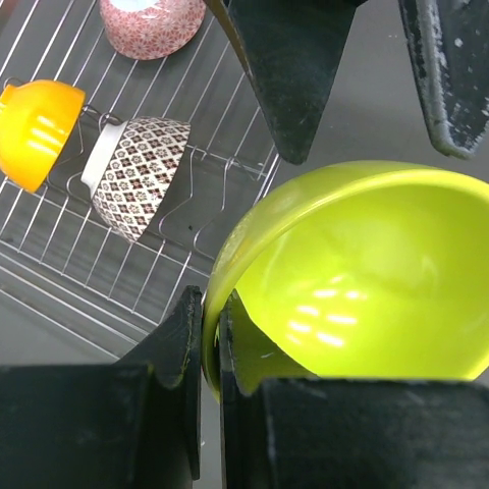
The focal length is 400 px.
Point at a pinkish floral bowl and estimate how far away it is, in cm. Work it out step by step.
Location: (146, 30)
Opposite edges: (105, 30), (197, 30)
Apparent size = 197 − 105 = 92 px
Actual size ≈ 9.6 cm
Depth = focal length × actual size / apparent size = 400 × 9.6 / 92 = 41.7 cm
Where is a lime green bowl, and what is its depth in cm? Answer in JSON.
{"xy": [377, 269], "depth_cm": 16.9}
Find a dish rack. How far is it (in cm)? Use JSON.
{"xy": [42, 247], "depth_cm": 44.7}
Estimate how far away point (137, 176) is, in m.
0.300
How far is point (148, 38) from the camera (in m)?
0.400
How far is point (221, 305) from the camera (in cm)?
11.5
